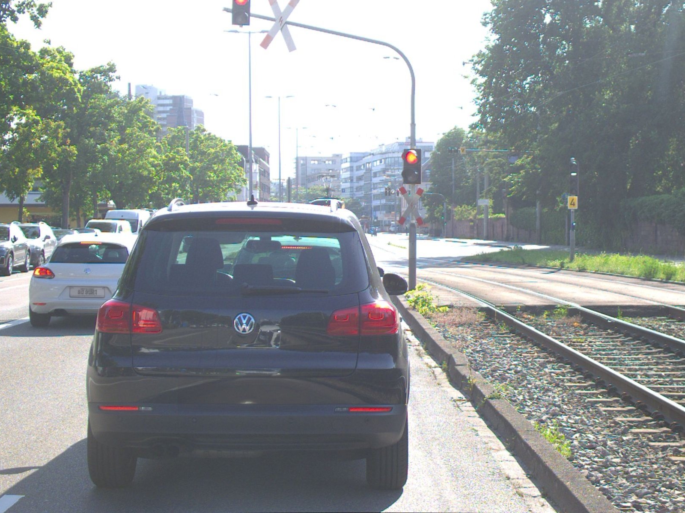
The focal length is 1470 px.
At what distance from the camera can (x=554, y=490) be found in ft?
28.5

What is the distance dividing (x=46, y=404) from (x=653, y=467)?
5.35 m

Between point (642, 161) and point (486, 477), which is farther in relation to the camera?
point (642, 161)

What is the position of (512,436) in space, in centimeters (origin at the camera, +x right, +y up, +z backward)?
(127, -133, -1090)

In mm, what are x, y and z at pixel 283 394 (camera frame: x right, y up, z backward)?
(-309, -716, -7627)

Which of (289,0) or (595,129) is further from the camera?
(595,129)

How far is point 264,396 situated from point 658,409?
211 inches

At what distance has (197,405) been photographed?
7311 mm

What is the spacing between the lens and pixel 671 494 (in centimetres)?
859

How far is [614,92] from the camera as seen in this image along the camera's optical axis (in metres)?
70.6

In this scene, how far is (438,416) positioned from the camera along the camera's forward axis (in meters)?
12.2

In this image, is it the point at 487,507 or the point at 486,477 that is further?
the point at 486,477

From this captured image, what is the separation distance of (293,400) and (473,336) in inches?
506

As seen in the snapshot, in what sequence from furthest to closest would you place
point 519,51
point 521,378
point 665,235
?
point 519,51
point 665,235
point 521,378

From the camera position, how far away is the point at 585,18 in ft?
233

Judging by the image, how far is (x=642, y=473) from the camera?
30.4 ft

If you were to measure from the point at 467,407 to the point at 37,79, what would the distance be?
127 ft

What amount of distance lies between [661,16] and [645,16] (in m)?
1.05

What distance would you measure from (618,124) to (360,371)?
63.0 meters

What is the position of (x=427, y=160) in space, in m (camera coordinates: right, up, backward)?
(1.76, 2.00, -30.62)

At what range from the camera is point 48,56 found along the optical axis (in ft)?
163

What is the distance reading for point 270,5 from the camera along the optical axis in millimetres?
30483

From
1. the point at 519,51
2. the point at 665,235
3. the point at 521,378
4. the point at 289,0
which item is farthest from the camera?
the point at 519,51
